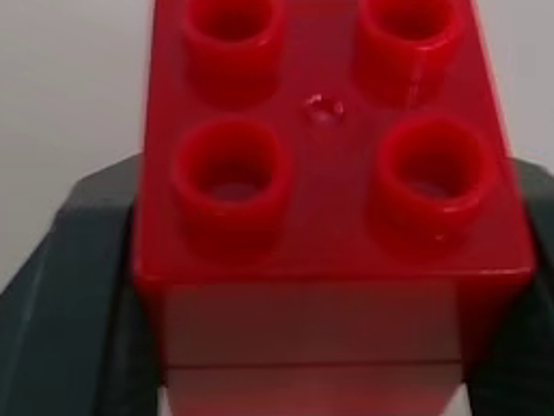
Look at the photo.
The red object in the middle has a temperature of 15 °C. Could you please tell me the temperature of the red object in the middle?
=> Its temperature is 15 °C.
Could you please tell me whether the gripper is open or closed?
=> The gripper is open, with its fingers spread apart.
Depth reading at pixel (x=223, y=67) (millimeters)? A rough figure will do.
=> 74
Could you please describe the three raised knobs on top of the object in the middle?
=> There are four knobs, not three.
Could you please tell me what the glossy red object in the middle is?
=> It is a toy building brick.
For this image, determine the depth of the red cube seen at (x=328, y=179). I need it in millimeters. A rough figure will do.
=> 72
